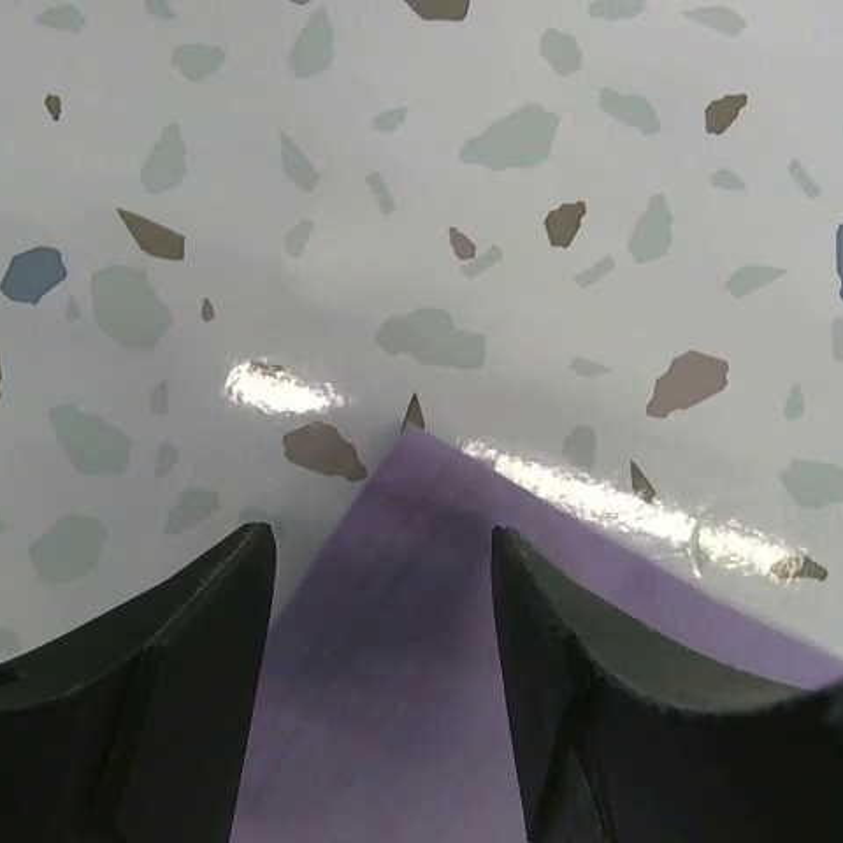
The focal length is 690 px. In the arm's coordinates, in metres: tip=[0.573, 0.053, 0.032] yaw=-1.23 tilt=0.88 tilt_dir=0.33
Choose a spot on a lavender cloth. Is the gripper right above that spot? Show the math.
Lavender cloth: at (378, 742)
Going straight down, the gripper lands at: (382, 532)
Error right in the picture ~ -0.001 m
Error up in the picture ~ -0.050 m
Picture right, in the arm's axes = (cos(yaw), sin(yaw)) = (cos(-1.23), sin(-1.23)) = (0.334, -0.942)
Picture up, in the arm's axes = (-sin(yaw), cos(yaw)) = (0.942, 0.334)
Move = error right * picture right + error up * picture up = -0.001 * (0.334, -0.942) + (-0.050) * (0.942, 0.334) = (-0.047, -0.016) m
New position = tip + move = (0.573, 0.053) + (-0.047, -0.016) = (0.526, 0.037) m
Length of the move = sqrt((-0.047)**2 + (-0.016)**2) = 0.050 m
Lined up (within 0.02 m)? 0.050 >= 0.02, so no
